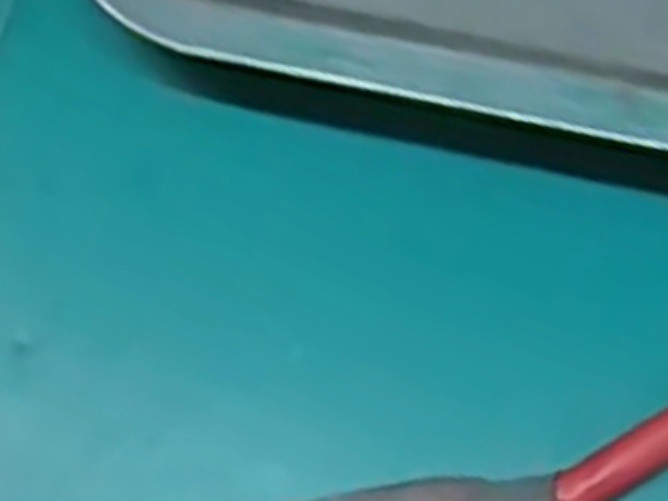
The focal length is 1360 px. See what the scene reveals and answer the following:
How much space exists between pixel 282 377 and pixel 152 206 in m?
0.048

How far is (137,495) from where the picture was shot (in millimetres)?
273

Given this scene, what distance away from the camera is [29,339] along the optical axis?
0.941 feet

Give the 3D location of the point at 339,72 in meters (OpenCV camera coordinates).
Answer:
(0.001, -0.036, 0.277)

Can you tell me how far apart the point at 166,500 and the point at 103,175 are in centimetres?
7.2

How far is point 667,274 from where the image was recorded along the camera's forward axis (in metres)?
0.269

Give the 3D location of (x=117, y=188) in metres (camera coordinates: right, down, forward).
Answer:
(-0.046, -0.013, 0.296)

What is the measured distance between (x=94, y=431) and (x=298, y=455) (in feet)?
0.138

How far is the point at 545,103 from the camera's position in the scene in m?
0.267

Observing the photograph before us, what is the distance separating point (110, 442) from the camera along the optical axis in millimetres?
278

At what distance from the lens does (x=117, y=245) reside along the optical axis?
11.48 inches

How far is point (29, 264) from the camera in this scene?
0.958ft

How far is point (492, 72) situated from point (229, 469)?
0.310 ft

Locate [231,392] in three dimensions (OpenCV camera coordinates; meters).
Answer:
(-0.021, 0.029, 0.278)

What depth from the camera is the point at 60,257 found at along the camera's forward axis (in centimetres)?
29.2

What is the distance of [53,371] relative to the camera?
0.284 m
